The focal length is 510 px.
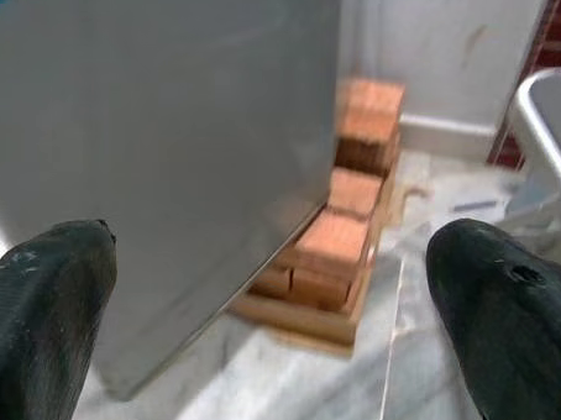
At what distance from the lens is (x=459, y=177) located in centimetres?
117.3

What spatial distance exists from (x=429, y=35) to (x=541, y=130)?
46.9cm

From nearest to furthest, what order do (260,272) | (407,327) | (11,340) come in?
1. (11,340)
2. (260,272)
3. (407,327)

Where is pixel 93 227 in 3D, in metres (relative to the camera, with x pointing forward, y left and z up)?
(0.093, 0.036, -0.003)

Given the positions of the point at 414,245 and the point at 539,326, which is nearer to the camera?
the point at 539,326

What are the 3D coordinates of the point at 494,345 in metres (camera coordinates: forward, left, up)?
(0.079, -0.032, -0.021)

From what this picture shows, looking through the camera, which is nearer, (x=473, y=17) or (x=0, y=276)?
(x=0, y=276)

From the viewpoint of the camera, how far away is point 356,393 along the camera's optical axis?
0.849 meters

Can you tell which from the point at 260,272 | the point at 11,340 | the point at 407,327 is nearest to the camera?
the point at 11,340

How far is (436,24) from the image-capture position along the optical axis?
3.329 feet

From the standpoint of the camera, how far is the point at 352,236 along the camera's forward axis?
0.822 m

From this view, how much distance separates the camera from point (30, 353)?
0.197ft

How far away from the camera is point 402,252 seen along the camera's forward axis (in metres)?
1.034

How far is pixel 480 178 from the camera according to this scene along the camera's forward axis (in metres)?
1.169

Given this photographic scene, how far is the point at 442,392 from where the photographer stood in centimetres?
84.6

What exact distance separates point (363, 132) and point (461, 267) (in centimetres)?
90.6

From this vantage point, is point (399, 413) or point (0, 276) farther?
point (399, 413)

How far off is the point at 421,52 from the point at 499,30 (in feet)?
0.475

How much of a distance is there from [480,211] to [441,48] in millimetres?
348

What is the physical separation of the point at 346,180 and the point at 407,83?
354 millimetres

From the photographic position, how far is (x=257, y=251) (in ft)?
2.426

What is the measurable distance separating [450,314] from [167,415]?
32.88 inches

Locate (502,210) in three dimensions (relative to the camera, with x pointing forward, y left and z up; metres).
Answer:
(1.103, -0.466, -0.002)
